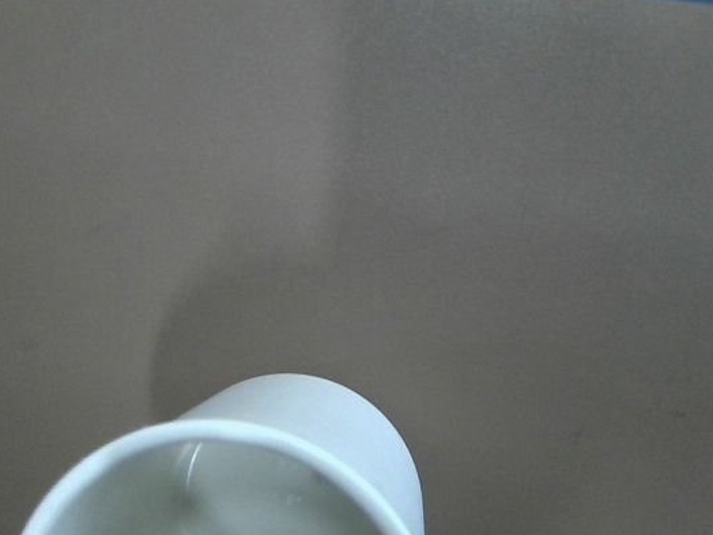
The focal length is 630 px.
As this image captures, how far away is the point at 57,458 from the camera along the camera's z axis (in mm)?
224

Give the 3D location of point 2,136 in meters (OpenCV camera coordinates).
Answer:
(-0.126, -0.046, 0.226)

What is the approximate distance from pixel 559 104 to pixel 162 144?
5.33 inches

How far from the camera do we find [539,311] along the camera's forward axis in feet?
0.686

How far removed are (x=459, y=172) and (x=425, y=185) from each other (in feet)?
0.040

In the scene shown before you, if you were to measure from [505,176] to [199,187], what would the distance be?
0.343ft

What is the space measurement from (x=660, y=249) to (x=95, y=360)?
7.74 inches

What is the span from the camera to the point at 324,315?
0.216 m

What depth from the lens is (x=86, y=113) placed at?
0.223m

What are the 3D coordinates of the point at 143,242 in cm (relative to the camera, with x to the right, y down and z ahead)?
(-7.4, -0.9, 22.1)

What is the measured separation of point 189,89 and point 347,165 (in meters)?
0.061

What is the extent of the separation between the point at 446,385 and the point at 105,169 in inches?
5.52

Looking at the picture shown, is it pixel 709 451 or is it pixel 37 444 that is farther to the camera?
pixel 37 444

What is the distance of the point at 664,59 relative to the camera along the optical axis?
0.205 metres

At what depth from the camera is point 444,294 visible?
21.2 cm

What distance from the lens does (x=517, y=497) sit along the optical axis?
21.0 centimetres

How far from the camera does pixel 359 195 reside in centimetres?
21.4

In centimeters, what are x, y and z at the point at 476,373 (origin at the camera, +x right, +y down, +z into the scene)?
(4.1, 3.6, 21.1)

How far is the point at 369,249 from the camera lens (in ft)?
0.702
